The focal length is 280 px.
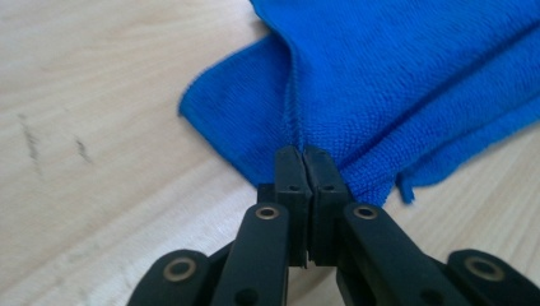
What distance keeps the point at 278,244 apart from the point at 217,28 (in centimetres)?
15.2

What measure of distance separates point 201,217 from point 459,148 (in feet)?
0.394

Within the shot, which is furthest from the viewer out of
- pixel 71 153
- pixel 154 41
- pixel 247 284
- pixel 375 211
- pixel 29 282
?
pixel 154 41

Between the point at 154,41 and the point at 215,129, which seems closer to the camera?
the point at 215,129

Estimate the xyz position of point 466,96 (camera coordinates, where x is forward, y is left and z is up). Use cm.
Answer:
(12.9, -9.2, 2.7)

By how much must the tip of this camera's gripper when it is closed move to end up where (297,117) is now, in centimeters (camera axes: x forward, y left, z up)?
(0.9, -0.2, 2.3)

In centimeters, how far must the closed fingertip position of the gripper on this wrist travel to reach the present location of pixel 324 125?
2.3

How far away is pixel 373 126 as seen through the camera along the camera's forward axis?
0.114 m

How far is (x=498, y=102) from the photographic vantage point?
0.130m

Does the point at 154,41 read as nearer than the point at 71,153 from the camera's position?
No

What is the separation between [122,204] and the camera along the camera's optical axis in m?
0.126

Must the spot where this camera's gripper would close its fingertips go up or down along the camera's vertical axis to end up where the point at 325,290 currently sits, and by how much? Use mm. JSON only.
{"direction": "down", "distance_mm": 48}

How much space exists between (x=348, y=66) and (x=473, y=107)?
0.060 meters

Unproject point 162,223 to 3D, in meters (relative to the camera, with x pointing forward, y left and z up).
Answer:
(0.123, 0.048, -0.031)

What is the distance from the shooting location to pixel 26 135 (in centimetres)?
14.0

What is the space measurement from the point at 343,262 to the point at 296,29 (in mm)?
140

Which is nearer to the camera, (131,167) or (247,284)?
(247,284)

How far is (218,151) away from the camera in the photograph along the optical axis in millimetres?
137

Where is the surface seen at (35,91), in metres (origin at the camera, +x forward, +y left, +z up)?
(0.152, 0.130, 0.034)

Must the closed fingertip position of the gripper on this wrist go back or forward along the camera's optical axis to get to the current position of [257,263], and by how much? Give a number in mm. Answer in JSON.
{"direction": "back", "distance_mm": 58}

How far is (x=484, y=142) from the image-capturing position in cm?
13.2

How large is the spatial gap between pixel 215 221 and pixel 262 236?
6.5cm

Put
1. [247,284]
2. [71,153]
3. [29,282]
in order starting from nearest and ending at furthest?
[247,284] → [29,282] → [71,153]

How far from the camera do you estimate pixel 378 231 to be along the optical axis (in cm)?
6.5

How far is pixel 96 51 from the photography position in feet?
0.538

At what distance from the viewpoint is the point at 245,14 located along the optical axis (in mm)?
178
